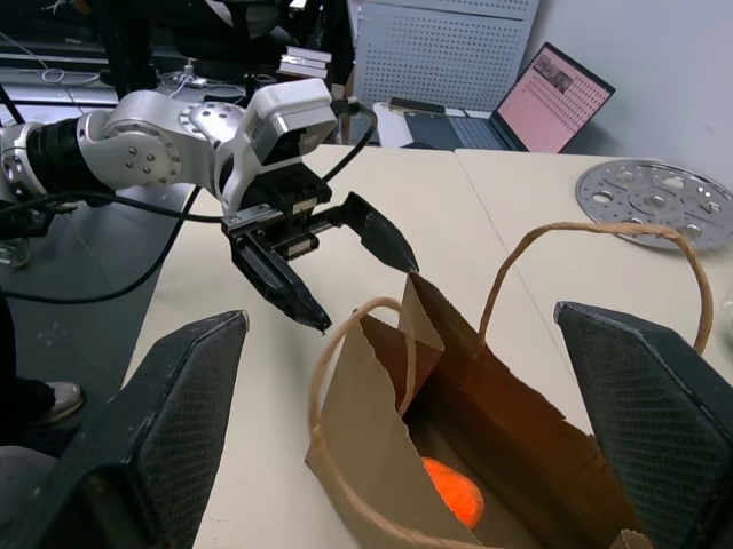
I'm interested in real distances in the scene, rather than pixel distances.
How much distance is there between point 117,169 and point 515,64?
3.834 feet

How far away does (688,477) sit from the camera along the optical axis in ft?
0.207

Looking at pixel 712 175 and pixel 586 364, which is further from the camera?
pixel 712 175

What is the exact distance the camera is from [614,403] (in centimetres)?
8.2

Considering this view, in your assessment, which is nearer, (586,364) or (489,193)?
(586,364)

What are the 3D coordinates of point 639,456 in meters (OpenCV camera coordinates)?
(0.046, 0.030, 0.074)

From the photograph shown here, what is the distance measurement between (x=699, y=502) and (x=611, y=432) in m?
0.021

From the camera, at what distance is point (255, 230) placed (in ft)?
0.874

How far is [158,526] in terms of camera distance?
0.061 meters

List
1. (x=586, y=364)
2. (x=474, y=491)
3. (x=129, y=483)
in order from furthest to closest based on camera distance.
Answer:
(x=474, y=491)
(x=586, y=364)
(x=129, y=483)

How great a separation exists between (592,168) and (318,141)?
0.623m

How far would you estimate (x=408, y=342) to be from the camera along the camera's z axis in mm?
259

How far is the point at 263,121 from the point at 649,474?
0.232m

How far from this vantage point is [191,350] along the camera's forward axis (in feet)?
0.247

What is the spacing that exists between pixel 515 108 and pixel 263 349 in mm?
973

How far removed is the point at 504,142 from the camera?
3.683 ft

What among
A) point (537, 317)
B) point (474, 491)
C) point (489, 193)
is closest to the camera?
point (474, 491)

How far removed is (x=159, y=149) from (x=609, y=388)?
309mm

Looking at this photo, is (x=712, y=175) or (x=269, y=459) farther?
(x=712, y=175)

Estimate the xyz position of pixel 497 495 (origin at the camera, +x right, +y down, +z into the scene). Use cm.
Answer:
(9.8, 16.0, 32.1)

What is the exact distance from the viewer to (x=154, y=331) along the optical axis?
0.388 metres

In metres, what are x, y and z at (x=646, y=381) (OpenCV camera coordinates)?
(0.046, 0.017, 0.072)

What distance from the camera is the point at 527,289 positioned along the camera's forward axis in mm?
507
